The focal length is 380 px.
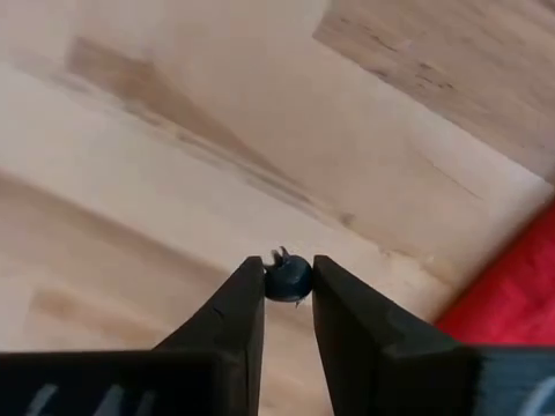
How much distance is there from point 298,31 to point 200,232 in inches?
3.05

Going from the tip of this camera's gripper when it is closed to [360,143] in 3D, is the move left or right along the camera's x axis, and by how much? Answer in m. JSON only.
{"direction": "right", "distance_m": 0.023}

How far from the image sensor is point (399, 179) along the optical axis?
13.6cm

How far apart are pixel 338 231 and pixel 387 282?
0.109 feet

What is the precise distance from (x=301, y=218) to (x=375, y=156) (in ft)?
0.11

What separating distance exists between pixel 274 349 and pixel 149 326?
5.6 cm

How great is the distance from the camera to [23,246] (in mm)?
141

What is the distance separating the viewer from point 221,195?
0.445 feet

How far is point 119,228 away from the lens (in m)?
0.14

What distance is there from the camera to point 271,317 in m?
0.16

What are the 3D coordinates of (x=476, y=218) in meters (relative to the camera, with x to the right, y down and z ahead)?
(0.074, 0.004, 0.144)

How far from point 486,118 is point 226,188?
3.56 inches

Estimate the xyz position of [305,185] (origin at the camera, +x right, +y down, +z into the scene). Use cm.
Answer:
(1.0, -0.8, 13.5)

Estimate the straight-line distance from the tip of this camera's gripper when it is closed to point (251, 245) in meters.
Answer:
0.04

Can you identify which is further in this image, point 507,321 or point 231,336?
point 507,321

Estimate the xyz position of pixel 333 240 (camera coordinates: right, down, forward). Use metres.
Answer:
(0.021, 0.013, 0.146)

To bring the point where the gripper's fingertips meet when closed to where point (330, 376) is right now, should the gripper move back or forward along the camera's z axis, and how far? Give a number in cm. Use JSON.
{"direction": "back", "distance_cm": 2.5}

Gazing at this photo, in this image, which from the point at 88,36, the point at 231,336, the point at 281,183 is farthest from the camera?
the point at 281,183

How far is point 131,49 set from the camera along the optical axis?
0.11 m

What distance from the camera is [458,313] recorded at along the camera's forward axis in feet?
0.51

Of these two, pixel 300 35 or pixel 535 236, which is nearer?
pixel 300 35

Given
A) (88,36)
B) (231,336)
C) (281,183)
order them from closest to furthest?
(231,336), (88,36), (281,183)

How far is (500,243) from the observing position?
14.9 cm

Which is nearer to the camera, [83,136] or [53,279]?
[83,136]

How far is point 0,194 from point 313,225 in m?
0.12

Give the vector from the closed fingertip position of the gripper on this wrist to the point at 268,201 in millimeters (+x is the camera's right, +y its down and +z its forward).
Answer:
(-8, -21, 28)

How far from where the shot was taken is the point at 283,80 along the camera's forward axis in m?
0.12
